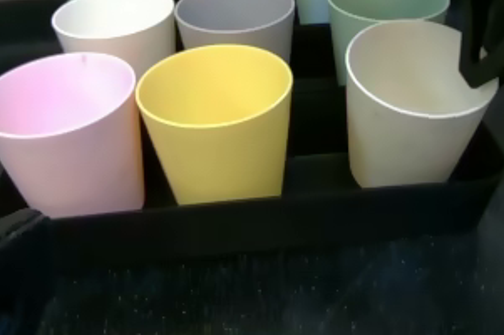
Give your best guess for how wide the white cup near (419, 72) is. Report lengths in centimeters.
about 7 cm
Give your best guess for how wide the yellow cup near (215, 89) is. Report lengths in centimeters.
about 7 cm
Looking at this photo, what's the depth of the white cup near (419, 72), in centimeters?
about 29 cm
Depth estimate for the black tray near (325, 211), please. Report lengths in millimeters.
about 265 mm
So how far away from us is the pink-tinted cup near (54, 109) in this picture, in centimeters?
about 28 cm
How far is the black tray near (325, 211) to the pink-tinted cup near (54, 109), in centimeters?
about 15 cm
